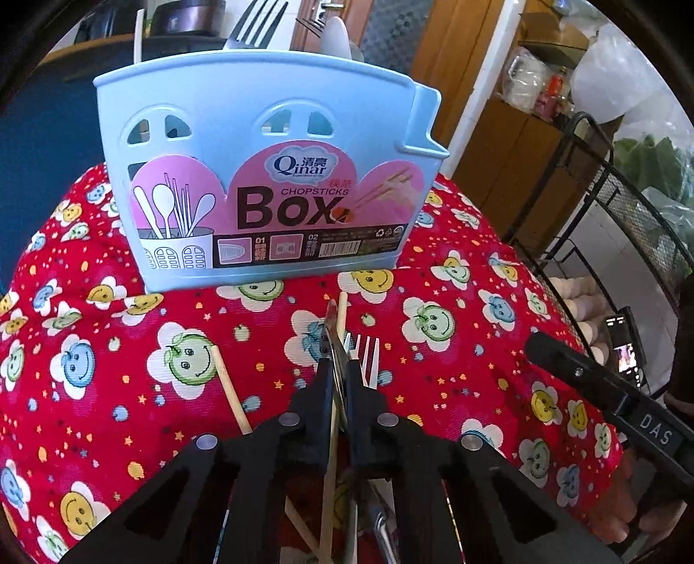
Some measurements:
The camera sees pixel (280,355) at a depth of 5.2 inches.
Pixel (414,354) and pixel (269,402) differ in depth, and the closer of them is pixel (269,402).
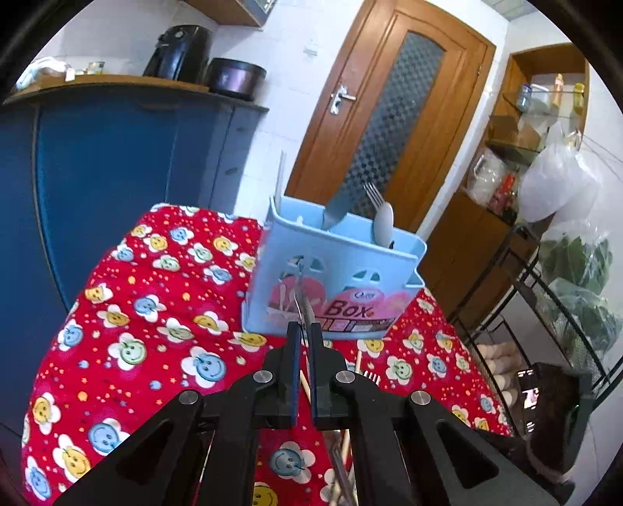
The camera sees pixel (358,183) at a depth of 52.7 inches.
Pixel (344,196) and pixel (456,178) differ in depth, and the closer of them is pixel (344,196).
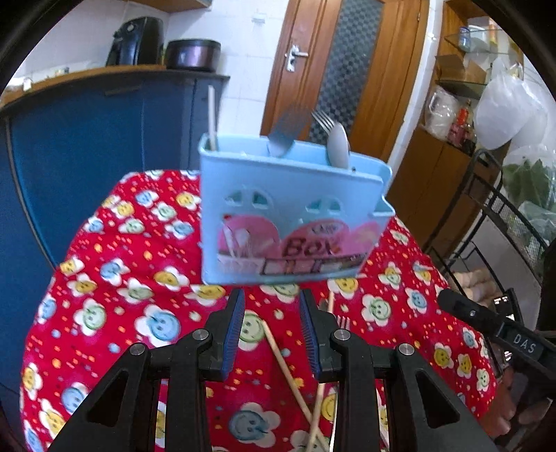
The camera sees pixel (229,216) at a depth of 6.3 inches.
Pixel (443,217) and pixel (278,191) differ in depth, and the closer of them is pixel (278,191).
